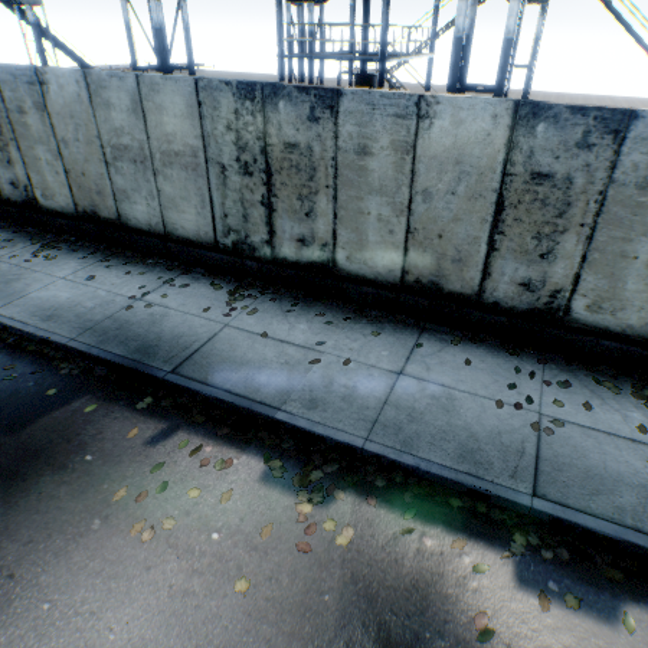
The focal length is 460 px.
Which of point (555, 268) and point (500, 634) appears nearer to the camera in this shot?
point (500, 634)

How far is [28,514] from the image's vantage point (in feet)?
16.2

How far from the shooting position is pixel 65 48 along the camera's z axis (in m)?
37.5

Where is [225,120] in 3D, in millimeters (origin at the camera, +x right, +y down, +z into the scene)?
(-1584, -3310, 7422)

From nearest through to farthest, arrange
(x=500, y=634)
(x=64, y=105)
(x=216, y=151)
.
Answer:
(x=500, y=634) → (x=216, y=151) → (x=64, y=105)

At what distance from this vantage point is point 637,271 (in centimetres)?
590

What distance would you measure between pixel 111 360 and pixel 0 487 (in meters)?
2.07

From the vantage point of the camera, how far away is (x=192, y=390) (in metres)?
6.31

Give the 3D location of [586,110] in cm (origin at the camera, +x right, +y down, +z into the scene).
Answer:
(312, -253, 527)

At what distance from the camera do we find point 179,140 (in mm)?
8004

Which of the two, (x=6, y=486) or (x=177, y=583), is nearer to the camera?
(x=177, y=583)

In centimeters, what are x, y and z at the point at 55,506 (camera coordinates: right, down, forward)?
(-281, 191, 500)

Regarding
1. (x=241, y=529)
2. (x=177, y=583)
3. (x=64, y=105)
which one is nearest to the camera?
(x=177, y=583)

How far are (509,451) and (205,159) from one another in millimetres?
6591

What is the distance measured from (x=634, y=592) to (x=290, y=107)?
713 centimetres

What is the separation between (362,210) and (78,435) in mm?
4987

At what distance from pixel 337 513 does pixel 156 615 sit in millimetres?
1857

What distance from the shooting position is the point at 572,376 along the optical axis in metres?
6.47

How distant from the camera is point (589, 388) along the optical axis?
626 cm

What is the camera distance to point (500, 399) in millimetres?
6019

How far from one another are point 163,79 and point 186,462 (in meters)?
6.09

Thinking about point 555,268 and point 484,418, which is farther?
point 555,268

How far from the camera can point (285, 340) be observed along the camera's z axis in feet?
23.6
